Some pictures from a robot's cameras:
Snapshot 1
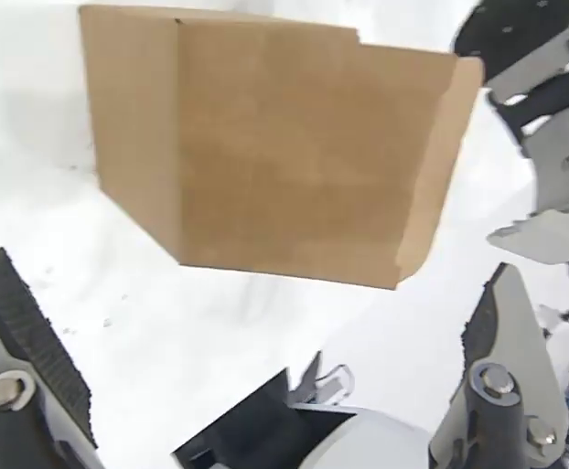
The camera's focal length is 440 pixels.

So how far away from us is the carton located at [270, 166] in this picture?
Close to 13.9 cm.
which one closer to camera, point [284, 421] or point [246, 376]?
Closer: point [246, 376]
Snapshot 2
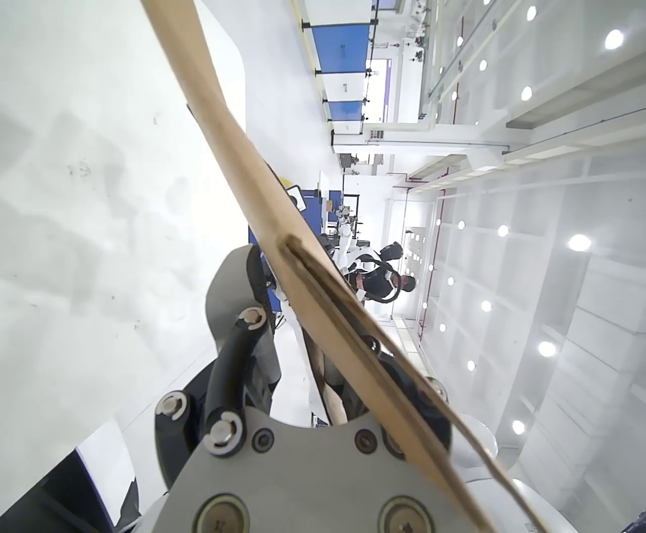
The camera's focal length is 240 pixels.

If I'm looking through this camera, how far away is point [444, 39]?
Somewhere near 564.8 cm.
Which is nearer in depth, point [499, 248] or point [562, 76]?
Point [562, 76] is the nearer one.
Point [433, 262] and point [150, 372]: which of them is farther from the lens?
Point [433, 262] is the more distant one.
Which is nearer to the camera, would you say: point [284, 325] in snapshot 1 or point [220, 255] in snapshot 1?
Point [220, 255] in snapshot 1 sits closer.
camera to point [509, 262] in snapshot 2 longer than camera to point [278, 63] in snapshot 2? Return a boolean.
true
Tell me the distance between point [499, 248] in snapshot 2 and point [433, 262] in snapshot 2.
roughly 220.9 cm
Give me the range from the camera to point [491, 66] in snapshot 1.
Looks like 22.3 cm.
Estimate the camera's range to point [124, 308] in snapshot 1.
Its depth is about 24.9 cm.
